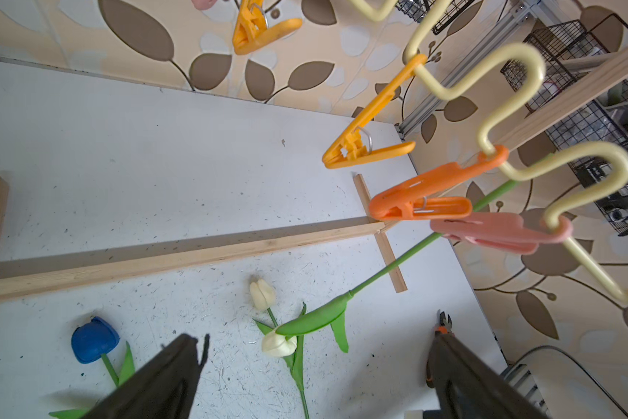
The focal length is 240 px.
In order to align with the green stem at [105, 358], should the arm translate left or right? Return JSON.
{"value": "left"}
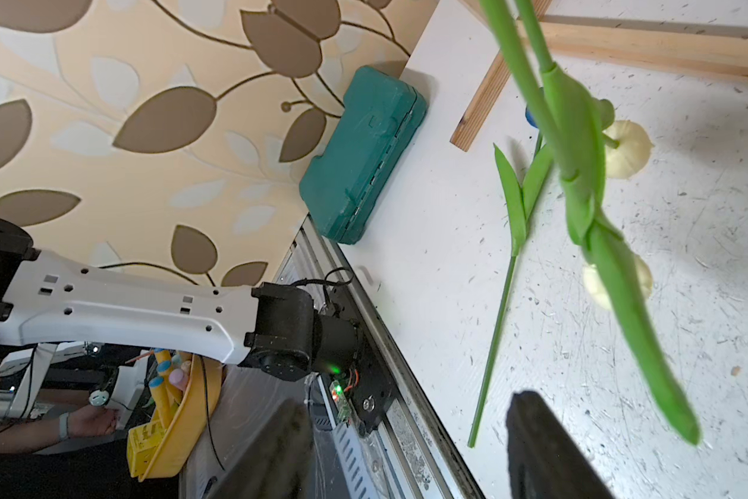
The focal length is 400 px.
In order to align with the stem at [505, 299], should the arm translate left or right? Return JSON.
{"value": "right"}
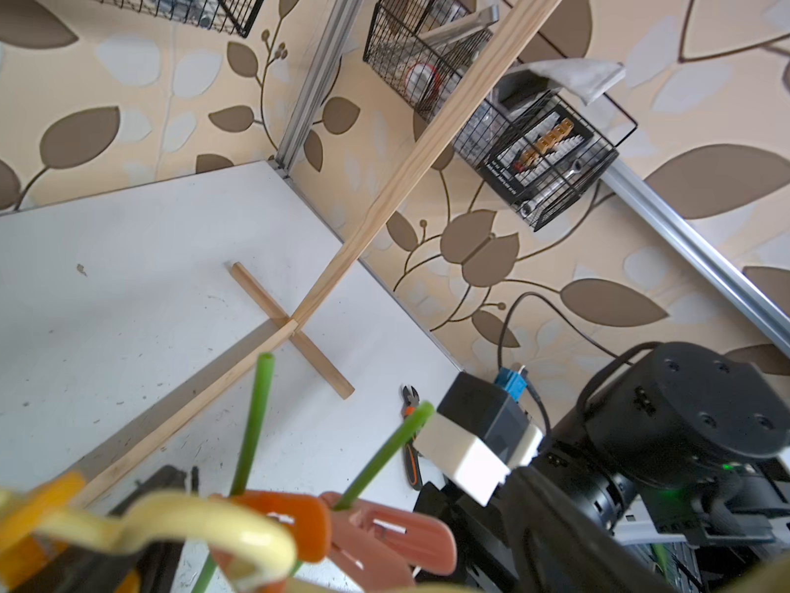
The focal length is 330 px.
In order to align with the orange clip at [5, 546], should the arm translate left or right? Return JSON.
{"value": "left"}
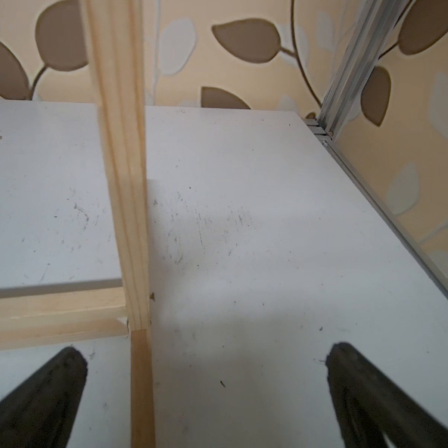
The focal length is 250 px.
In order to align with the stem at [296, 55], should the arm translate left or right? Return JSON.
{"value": "right"}
